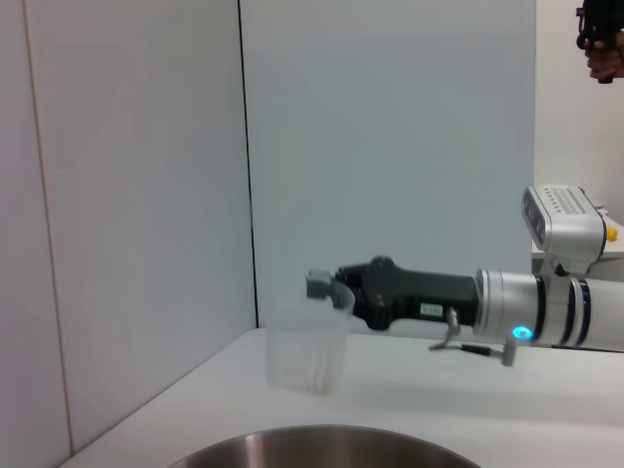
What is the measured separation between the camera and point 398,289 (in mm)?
546

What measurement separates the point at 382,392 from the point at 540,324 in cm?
21.6

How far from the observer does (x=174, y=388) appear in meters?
0.722

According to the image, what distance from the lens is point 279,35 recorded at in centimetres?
85.9

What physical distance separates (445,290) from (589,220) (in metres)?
0.131

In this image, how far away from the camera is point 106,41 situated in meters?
0.607

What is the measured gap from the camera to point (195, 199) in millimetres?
771

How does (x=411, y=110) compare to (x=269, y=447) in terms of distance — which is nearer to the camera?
(x=269, y=447)

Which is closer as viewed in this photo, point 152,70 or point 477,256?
point 152,70

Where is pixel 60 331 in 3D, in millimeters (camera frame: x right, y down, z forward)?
(-231, 90, 559)

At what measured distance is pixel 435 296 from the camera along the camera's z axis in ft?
1.780

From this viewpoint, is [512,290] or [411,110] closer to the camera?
[512,290]

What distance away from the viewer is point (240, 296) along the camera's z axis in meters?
0.896

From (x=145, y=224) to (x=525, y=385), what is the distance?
18.14 inches

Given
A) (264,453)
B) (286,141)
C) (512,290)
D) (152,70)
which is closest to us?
(264,453)

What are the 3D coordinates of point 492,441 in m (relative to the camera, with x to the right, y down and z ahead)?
(0.167, 0.192, 0.569)

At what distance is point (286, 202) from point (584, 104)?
6.030ft

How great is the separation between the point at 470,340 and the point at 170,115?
0.494 metres

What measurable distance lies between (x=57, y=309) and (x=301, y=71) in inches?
18.76

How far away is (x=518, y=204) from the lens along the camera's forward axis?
2.625 ft

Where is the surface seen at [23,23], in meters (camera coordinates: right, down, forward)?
(-0.240, -0.176, 0.510)

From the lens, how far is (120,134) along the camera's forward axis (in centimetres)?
62.9

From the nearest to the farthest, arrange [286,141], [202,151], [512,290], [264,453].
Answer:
[264,453] < [512,290] < [202,151] < [286,141]
